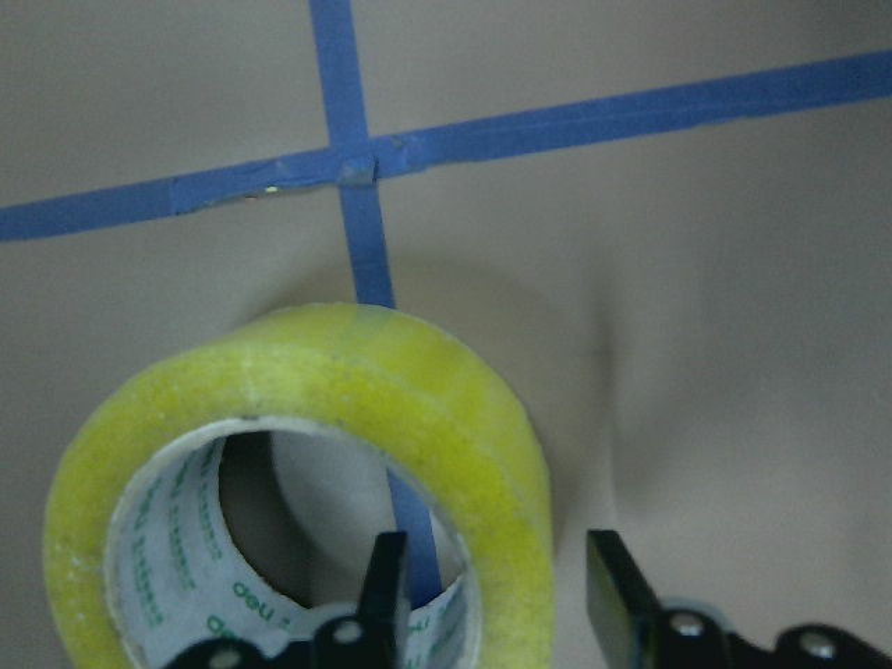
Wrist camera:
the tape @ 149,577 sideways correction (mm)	left by 81
